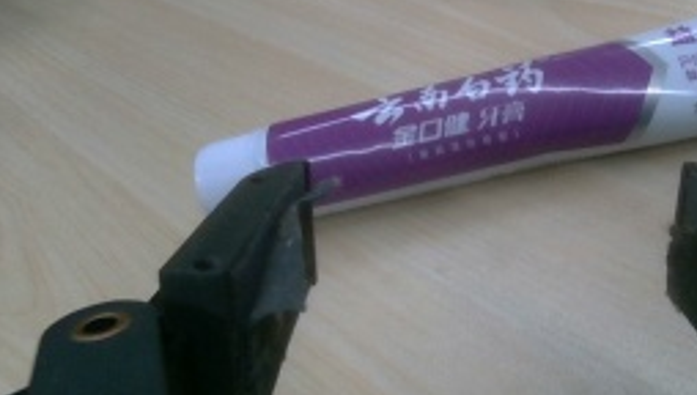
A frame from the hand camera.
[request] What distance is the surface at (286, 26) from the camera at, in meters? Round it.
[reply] Close to 0.26 meters.
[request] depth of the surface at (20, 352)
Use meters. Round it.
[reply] I'd estimate 0.20 meters.
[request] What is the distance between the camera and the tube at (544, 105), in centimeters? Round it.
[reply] 16 centimeters or so.
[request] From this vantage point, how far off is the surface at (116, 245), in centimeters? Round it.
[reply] Somewhere near 22 centimeters.
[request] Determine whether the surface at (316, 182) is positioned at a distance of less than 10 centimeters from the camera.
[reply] no
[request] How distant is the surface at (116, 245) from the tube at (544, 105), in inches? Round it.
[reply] Estimated: 6 inches.
